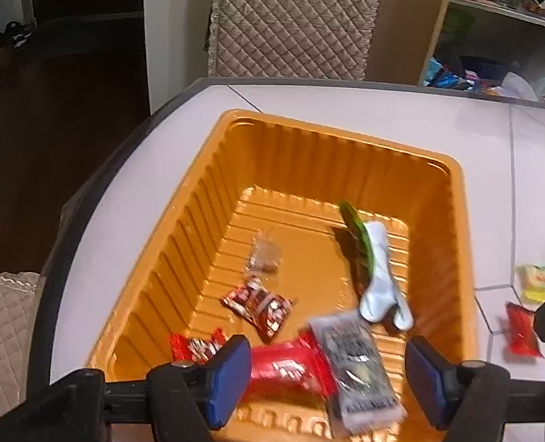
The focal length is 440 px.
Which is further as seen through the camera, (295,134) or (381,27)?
(381,27)

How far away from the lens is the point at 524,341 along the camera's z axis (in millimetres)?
297

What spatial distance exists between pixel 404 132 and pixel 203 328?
0.348 meters

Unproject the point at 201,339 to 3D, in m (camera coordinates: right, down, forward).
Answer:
(-0.048, 0.078, 0.282)

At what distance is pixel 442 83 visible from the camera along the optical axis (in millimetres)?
1094

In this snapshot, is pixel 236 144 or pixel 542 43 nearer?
pixel 236 144

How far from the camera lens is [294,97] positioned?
1.795 feet

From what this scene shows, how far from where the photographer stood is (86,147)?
162.0 centimetres

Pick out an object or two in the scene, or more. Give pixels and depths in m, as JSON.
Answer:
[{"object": "orange tray", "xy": [461, 242], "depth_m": 0.297}, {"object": "grey packet", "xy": [358, 371], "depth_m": 0.267}]

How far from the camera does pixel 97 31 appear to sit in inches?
95.56

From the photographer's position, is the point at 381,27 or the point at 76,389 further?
the point at 381,27

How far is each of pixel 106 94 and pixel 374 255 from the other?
1.891 metres

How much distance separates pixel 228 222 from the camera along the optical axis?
1.242ft

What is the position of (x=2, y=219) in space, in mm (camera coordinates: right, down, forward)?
(-964, -13, 1341)

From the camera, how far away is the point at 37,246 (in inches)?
50.16

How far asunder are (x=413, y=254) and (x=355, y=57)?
3.029 ft

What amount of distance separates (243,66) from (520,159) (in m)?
0.826

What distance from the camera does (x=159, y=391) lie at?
8.9 centimetres
